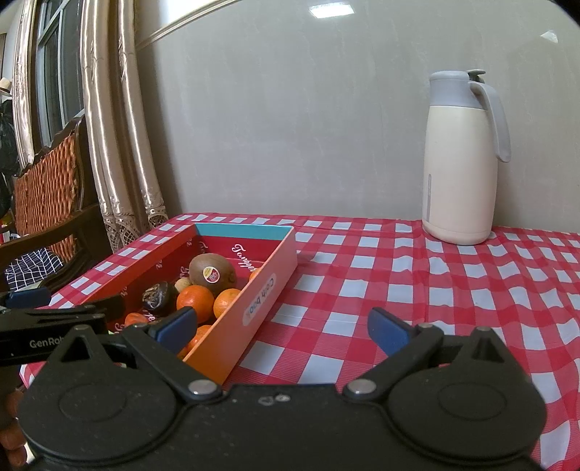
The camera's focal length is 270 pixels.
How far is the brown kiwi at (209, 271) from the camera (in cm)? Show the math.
Physical size ≈ 6.0 cm
Endpoints: (192, 260), (235, 287)
Apparent size = √((235 - 192)² + (287 - 260)²) = 51 px
Depth = focal length · physical size / apparent size = 270 · 6.0 / 51 = 31.8 cm
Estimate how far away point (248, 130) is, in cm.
57.3
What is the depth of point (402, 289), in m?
0.291
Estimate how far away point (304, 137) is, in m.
0.531
